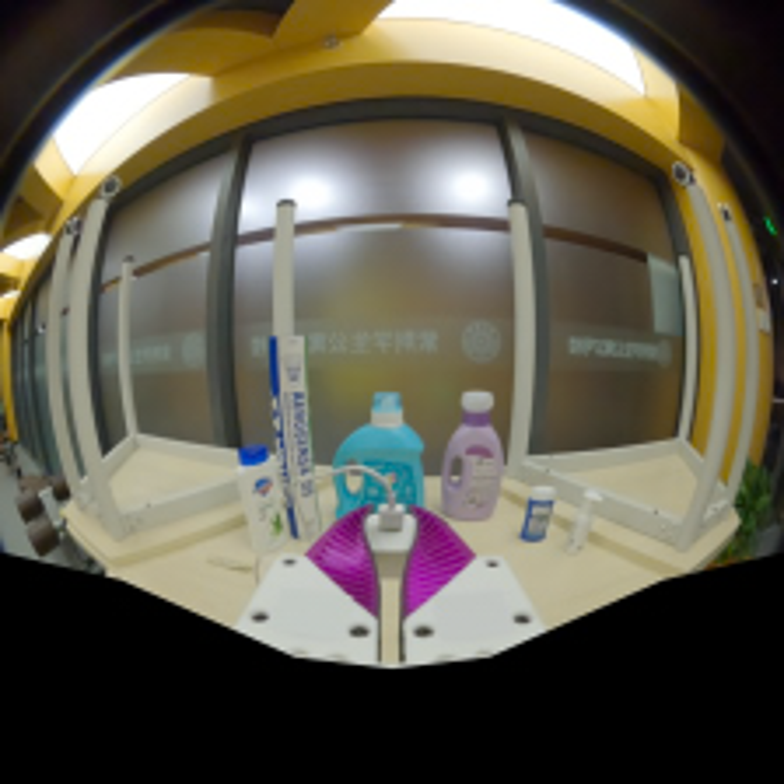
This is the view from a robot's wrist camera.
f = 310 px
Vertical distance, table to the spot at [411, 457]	151 millimetres.
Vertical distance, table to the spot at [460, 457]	130 millimetres.
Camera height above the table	396 millimetres.
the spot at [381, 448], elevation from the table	170 millimetres.
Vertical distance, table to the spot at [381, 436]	191 millimetres.
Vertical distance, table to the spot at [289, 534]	0 millimetres.
